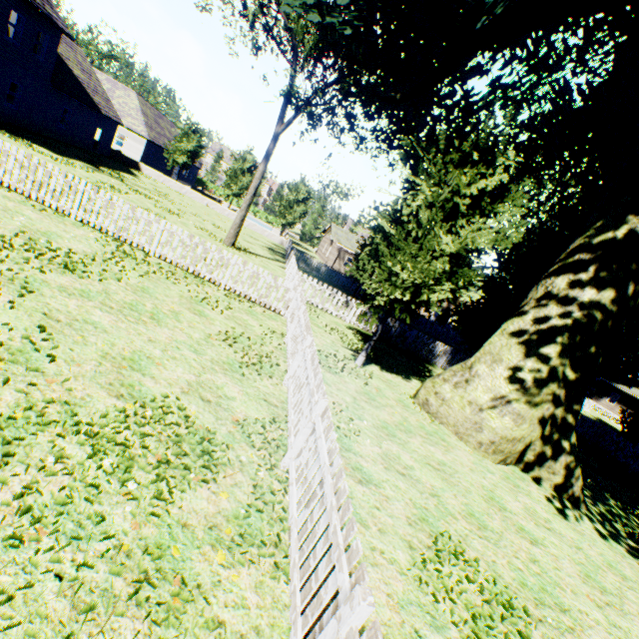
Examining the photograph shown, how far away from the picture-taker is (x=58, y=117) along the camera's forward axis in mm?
24328

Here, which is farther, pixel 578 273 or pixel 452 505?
pixel 578 273

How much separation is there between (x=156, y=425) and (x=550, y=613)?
646 cm

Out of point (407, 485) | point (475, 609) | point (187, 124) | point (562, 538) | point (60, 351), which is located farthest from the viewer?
point (187, 124)

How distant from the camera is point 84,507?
10.0 feet

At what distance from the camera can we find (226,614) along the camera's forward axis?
284 cm

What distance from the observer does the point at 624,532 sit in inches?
372

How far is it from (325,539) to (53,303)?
6.03 metres

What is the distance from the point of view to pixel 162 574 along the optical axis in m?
2.87

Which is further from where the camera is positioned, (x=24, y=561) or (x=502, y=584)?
(x=502, y=584)

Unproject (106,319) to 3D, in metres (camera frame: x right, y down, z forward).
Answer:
(-4.07, -0.01, 6.09)

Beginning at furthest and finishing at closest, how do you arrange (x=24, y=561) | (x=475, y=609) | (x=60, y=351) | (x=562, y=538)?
(x=562, y=538)
(x=60, y=351)
(x=475, y=609)
(x=24, y=561)

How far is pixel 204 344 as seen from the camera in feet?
23.1

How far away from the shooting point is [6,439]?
3.24 metres

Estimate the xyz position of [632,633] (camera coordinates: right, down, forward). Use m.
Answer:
(5.24, 5.26, 5.35)

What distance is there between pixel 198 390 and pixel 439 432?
6.97 m

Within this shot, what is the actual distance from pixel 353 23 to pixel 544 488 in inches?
700

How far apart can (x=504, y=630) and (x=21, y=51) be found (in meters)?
32.8

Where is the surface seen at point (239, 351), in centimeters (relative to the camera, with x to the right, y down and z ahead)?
(-188, 76, 747)

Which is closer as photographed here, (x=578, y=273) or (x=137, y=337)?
(x=137, y=337)

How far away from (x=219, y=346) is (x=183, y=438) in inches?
123

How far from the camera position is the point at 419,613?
12.4 feet

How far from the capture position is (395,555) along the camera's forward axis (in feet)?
14.4
